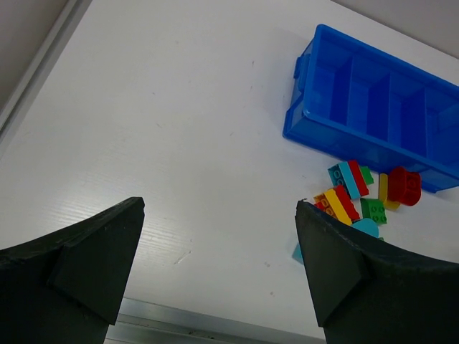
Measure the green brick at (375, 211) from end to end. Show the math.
Real size ≈ 3.6 cm
Edge pixels: (362, 211), (384, 211)
Size in pixels = 384 − 362 = 22 px
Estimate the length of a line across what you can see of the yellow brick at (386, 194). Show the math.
Real size ≈ 6.2 cm
Edge pixels: (379, 178), (393, 210)
Size in pixels = √((393 − 379)² + (210 − 178)²) = 35 px
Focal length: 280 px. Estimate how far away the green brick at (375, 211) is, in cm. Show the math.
Depth = focal length × real size / size in pixels = 280 × 3.6 / 22 = 45.8 cm
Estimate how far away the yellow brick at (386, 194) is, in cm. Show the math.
Depth = focal length × real size / size in pixels = 280 × 6.2 / 35 = 49.6 cm
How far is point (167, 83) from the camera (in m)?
0.462
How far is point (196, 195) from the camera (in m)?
0.417
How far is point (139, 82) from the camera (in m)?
0.449
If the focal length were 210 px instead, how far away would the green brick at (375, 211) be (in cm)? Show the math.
Depth = focal length × real size / size in pixels = 210 × 3.6 / 22 = 34.4 cm
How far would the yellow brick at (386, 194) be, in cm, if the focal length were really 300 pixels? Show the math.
Depth = focal length × real size / size in pixels = 300 × 6.2 / 35 = 53.1 cm
